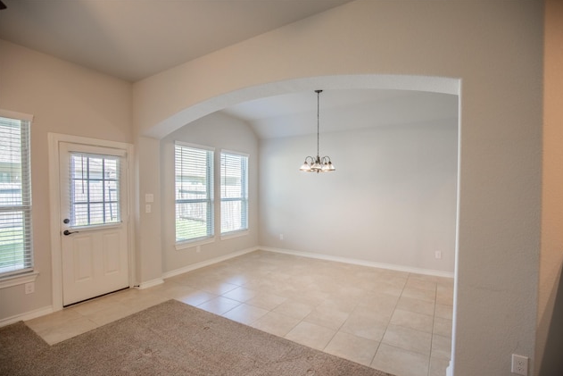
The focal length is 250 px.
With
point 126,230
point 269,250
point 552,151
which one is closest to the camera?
point 552,151

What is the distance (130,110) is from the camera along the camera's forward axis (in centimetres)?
382

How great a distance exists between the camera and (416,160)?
4.54m

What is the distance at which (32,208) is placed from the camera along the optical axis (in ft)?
9.46

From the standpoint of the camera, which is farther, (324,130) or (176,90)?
(324,130)

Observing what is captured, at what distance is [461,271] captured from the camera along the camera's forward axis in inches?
68.7

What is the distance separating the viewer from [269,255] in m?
5.72

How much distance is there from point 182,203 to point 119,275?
57.7 inches

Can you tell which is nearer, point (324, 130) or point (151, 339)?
point (151, 339)

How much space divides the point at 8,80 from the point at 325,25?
335 cm

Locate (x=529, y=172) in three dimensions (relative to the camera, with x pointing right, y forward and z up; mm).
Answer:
(1532, 1569, 94)

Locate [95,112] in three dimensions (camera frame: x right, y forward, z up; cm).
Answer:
(-252, 345, 103)

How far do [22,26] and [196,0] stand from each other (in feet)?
5.97

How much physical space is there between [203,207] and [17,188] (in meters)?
2.63

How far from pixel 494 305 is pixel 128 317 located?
348cm

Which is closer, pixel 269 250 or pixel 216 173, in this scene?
pixel 216 173

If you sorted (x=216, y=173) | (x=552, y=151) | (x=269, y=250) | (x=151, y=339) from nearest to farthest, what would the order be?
1. (x=552, y=151)
2. (x=151, y=339)
3. (x=216, y=173)
4. (x=269, y=250)

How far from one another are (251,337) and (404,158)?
3881 mm

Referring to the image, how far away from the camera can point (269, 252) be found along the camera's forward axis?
238 inches

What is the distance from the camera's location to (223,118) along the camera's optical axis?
531cm

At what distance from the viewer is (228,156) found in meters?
5.55

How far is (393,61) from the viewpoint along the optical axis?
1948 millimetres

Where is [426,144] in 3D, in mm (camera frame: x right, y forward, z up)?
(2530, 4449, 766)
